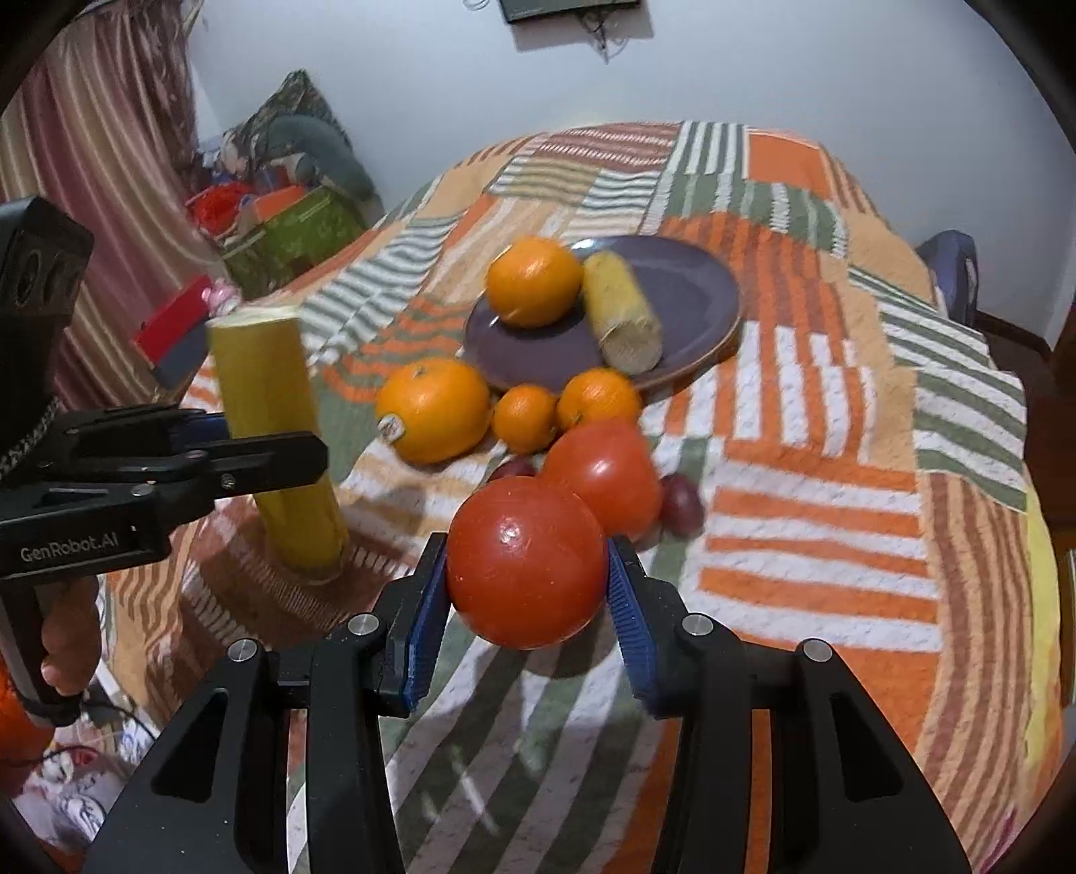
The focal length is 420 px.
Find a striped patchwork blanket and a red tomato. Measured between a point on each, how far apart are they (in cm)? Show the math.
Striped patchwork blanket: at (853, 450), depth ~ 15.7 cm
Red tomato: at (528, 563), depth ~ 9.4 cm
Difference across the image ~ 16.2 cm
Depth difference = 15.7 - 9.4 = 6.3 cm
Straight-line distance = sqrt(difference across the image**2 + depth difference**2) = sqrt(16.2**2 + 6.3**2) = 17.4 cm
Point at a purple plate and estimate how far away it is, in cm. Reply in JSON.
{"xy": [693, 292], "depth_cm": 25.0}
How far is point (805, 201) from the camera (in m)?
0.314
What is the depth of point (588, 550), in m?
0.100
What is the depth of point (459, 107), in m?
1.039
